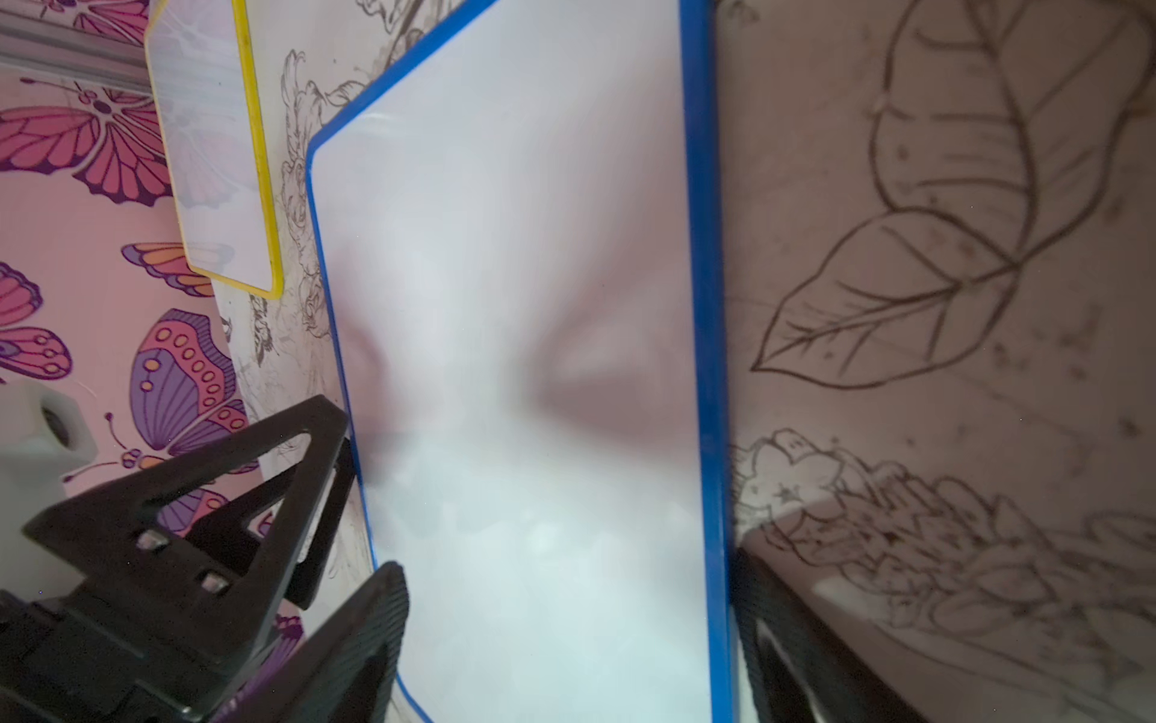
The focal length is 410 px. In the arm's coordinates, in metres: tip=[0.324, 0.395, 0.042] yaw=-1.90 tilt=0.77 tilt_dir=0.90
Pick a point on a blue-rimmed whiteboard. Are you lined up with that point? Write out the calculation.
Blue-rimmed whiteboard: at (515, 172)
Where the gripper would land if lowered vertically: (638, 528)
Offset right in the image ≈ -0.044 m
Offset up in the image ≈ 0.093 m
Image right, in the arm's axes = (cos(yaw), sin(yaw)) = (cos(-1.90), sin(-1.90)) = (-0.323, -0.946)
Image up, in the arm's axes = (-sin(yaw), cos(yaw)) = (0.946, -0.323)
Move = offset right * image right + offset up * image up = -0.044 * (-0.323, -0.946) + 0.093 * (0.946, -0.323) = (0.102, 0.012) m
Target = tip + move = (0.324, 0.395) + (0.102, 0.012) = (0.426, 0.407) m
Length of the move = sqrt(0.102^2 + 0.012^2) = 0.103 m
Lined up (within 0.02 m)? 0.103 >= 0.02, so no
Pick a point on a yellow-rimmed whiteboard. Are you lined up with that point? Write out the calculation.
Yellow-rimmed whiteboard: at (198, 49)
Where the gripper would land if lowered vertically: (638, 528)
Offset right in the image ≈ -0.374 m
Offset up in the image ≈ 0.208 m
Image right, in the arm's axes = (cos(yaw), sin(yaw)) = (cos(-1.90), sin(-1.90)) = (-0.323, -0.946)
Image up, in the arm's axes = (-sin(yaw), cos(yaw)) = (0.946, -0.323)
Move = offset right * image right + offset up * image up = -0.374 * (-0.323, -0.946) + 0.208 * (0.946, -0.323) = (0.318, 0.287) m
Target = tip + move = (0.324, 0.395) + (0.318, 0.287) = (0.642, 0.682) m
Length of the move = sqrt(0.318^2 + 0.287^2) = 0.428 m
Lined up (within 0.02 m)? 0.428 >= 0.02, so no
